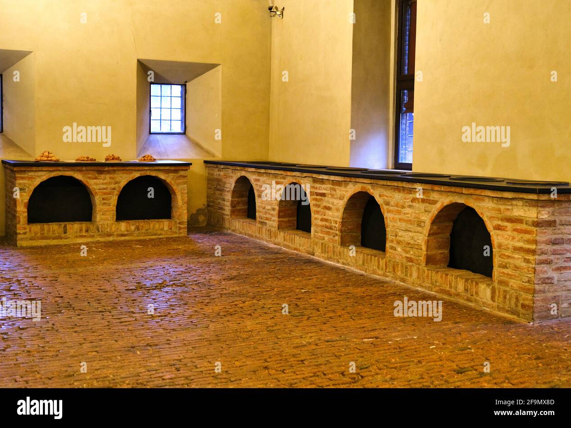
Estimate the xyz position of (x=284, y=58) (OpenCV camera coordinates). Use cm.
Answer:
(-3, -303, 1292)

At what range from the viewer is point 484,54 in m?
8.35

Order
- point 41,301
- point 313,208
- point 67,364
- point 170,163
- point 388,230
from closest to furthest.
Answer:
point 67,364 < point 41,301 < point 388,230 < point 313,208 < point 170,163

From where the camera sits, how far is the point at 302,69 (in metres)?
12.2

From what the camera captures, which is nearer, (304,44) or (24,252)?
(24,252)

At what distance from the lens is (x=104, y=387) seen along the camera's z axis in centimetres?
451

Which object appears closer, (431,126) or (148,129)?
(431,126)

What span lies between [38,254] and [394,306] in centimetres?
547

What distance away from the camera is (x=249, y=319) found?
6.30 metres

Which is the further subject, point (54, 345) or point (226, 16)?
point (226, 16)

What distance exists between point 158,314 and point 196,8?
26.2 ft

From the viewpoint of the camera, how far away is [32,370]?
4833 millimetres

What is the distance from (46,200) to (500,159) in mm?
7161

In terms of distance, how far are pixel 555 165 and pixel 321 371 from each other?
4.08 meters

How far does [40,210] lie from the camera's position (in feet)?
35.9

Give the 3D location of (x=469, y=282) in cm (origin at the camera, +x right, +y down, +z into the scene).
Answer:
(192, 72, 695)

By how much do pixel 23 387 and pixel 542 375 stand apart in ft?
12.0

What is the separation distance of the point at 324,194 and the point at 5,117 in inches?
253

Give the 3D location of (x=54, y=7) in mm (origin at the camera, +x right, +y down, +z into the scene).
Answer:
(-4000, -3578, 11509)

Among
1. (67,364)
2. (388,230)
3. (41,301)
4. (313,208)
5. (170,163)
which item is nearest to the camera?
(67,364)

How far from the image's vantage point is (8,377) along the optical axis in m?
4.67

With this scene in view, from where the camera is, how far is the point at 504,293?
6519 millimetres

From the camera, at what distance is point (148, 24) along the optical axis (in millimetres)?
12313
